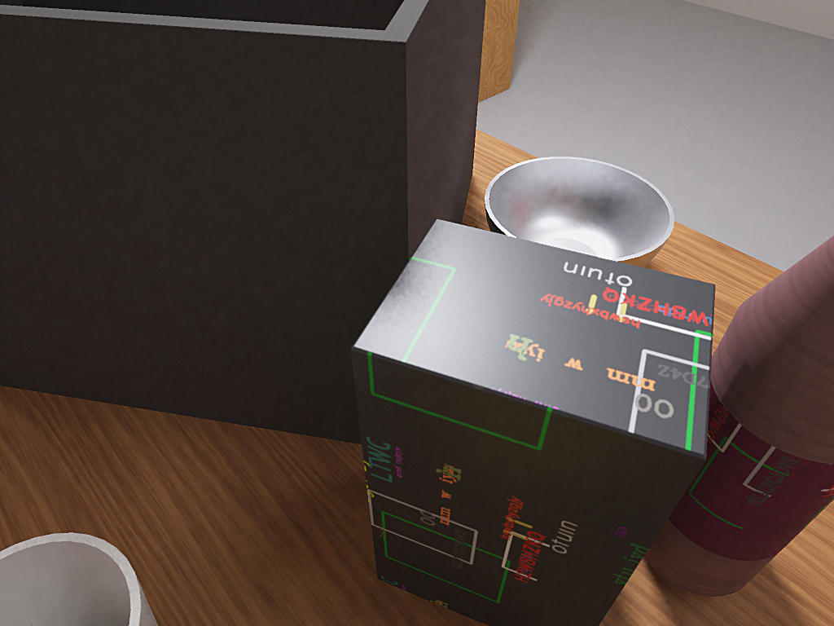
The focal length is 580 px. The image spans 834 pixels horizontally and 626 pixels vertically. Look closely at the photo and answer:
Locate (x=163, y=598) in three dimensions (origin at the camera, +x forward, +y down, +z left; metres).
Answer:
(0.268, 0.132, 0.117)

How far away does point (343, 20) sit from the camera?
454 mm

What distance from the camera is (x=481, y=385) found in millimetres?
151

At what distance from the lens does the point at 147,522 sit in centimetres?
29.5

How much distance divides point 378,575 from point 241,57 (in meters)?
0.224

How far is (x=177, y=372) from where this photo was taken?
0.312 meters

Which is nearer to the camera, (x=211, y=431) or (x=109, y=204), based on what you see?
(x=109, y=204)

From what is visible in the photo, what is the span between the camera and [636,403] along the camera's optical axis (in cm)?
14.7

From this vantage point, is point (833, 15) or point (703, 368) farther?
point (833, 15)

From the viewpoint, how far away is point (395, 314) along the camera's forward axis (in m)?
0.170

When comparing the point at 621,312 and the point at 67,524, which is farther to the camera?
the point at 67,524

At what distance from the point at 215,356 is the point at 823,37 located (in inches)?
128.27

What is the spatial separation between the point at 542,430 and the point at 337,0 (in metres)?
0.409

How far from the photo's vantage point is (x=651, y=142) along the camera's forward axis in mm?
1917

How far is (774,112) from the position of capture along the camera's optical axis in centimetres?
207.6

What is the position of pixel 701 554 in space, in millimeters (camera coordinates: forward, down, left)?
(248, 103, -122)

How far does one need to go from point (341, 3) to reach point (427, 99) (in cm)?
27.7

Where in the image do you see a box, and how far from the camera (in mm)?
(528, 423), 153 mm
